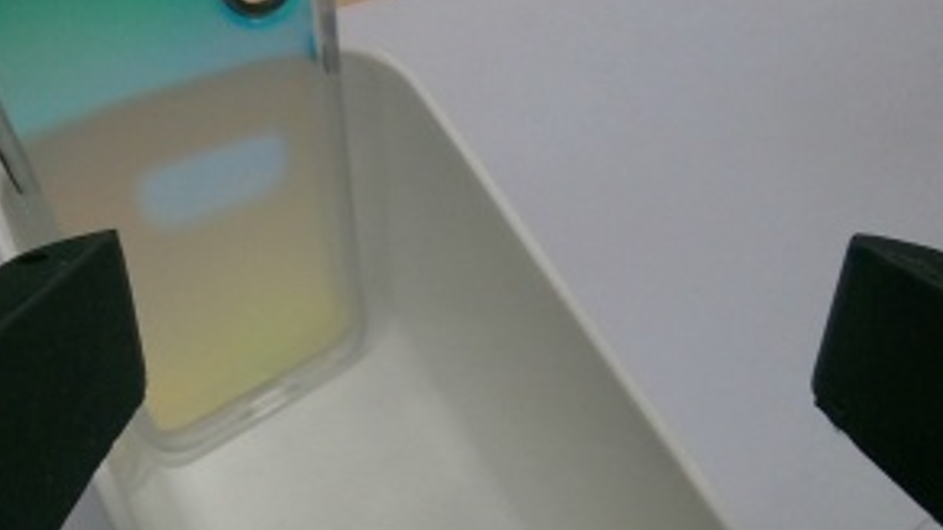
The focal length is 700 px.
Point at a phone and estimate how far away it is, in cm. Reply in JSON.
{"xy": [150, 82], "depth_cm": 14.5}
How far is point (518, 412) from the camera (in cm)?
18.5
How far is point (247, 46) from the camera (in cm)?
15.3
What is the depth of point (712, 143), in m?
0.307
